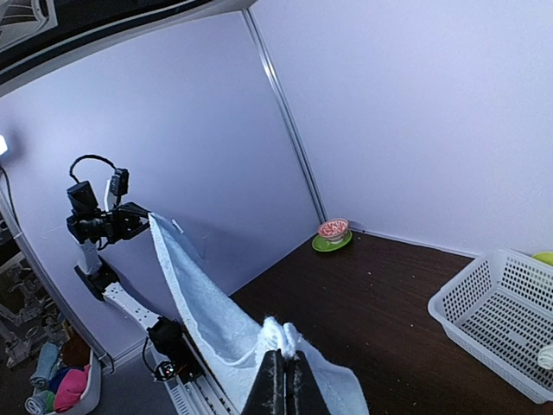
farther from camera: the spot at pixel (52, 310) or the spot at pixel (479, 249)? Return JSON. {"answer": "spot at pixel (52, 310)"}
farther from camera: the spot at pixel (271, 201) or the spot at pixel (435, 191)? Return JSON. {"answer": "spot at pixel (271, 201)"}
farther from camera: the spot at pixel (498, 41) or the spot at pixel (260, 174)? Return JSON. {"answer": "spot at pixel (260, 174)"}
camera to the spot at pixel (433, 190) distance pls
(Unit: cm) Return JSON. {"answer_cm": 76.1}
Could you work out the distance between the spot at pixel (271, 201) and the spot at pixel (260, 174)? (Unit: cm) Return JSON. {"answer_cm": 11.6}
